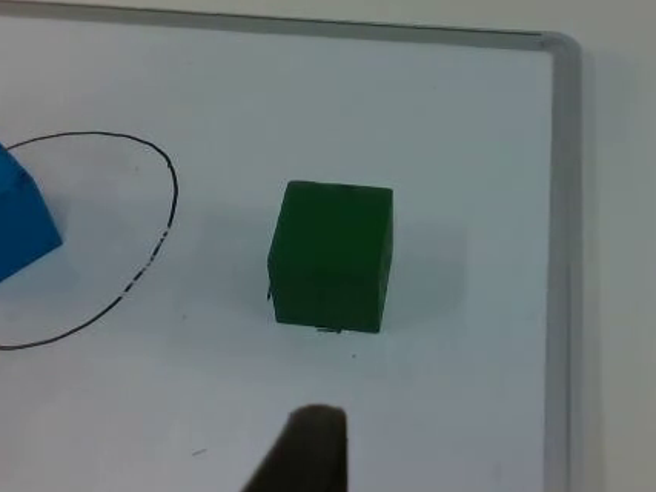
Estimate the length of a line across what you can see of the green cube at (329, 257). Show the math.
True size ≈ 6.7 cm
Edges: (324, 329), (336, 183)
Size in pixels = √((336 − 324)² + (329 − 183)²) = 146 px
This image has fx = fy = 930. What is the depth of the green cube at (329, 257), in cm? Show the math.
Depth = focal length × true size ÷ size in pixels = 930 × 6.7 ÷ 146 = 42.7 cm
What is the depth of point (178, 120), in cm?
53.0
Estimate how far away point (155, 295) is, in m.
0.45
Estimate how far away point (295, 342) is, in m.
0.43
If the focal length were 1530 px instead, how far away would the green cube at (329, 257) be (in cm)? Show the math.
Depth = focal length × true size ÷ size in pixels = 1530 × 6.7 ÷ 146 = 70.2 cm
